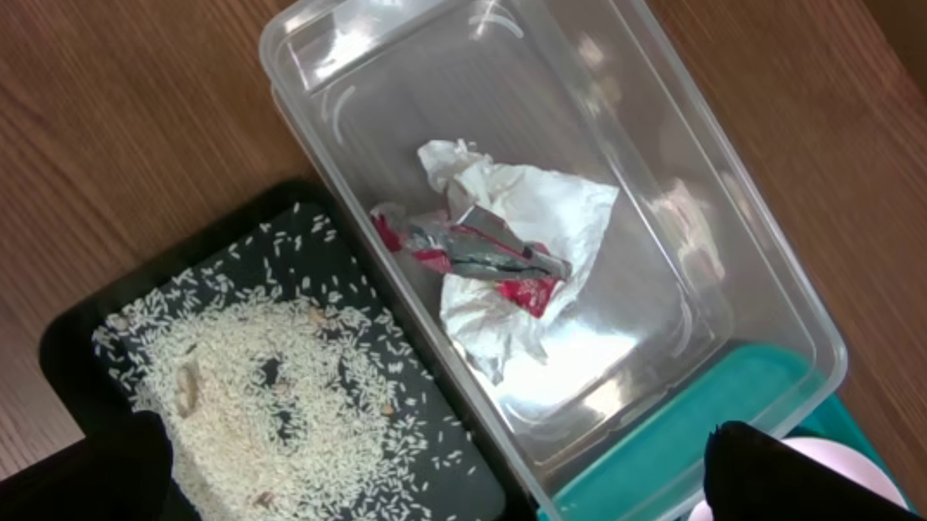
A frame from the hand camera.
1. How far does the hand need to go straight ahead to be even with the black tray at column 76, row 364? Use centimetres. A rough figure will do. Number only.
20
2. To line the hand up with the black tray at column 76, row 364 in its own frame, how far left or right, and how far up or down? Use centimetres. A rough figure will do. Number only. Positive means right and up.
-22, -14
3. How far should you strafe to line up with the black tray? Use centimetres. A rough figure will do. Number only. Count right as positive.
-22
